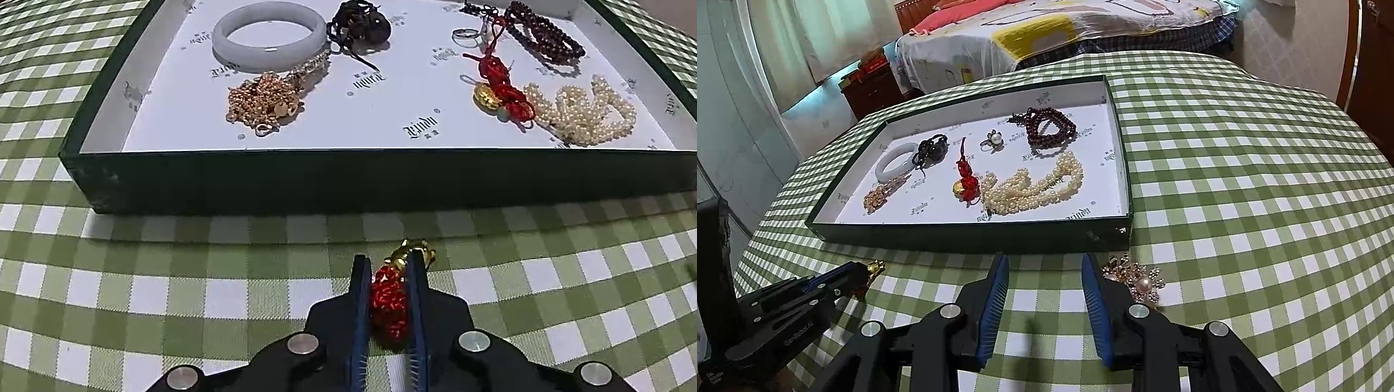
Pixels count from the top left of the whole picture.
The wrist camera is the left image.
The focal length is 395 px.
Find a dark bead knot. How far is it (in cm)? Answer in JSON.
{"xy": [359, 28], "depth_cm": 21.6}
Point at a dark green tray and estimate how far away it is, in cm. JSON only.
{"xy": [384, 183], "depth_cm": 13.5}
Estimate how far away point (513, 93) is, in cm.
20.3
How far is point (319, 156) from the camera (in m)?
0.119
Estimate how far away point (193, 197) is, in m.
0.126
